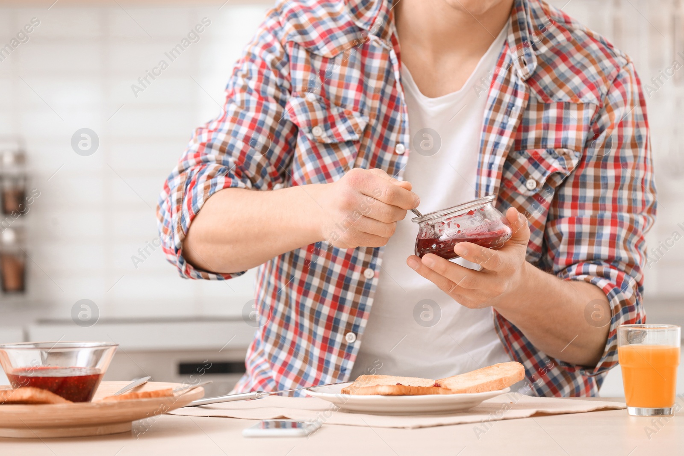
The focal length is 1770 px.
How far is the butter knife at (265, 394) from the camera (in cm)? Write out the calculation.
Edges: (187, 404), (351, 381)
Physical size across the line of sight ~ 17.7 cm
Size in the image = sqrt((351 - 187)**2 + (404 - 381)**2) = 166 px
Depth = focal length * physical size / size in the image = 1770 * 17.7 / 166 = 188.7 cm
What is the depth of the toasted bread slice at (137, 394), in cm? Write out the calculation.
Edges: (103, 398), (173, 391)
Physical size across the line of sight ~ 6.8 cm
Size in the image = sqrt((173 - 103)**2 + (398 - 391)**2) = 70 px
Depth = focal length * physical size / size in the image = 1770 * 6.8 / 70 = 171.9 cm
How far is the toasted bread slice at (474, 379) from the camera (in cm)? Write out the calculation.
Edges: (439, 386), (522, 364)
Physical size across the line of sight ~ 8.9 cm
Size in the image = sqrt((522 - 439)**2 + (386 - 364)**2) = 86 px
Depth = focal length * physical size / size in the image = 1770 * 8.9 / 86 = 183.2 cm
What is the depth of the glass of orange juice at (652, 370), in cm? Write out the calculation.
Edges: (648, 324), (648, 416)
Physical size across the line of sight ~ 9.5 cm
Size in the image = 416 - 324 = 92 px
Depth = focal length * physical size / size in the image = 1770 * 9.5 / 92 = 182.8 cm
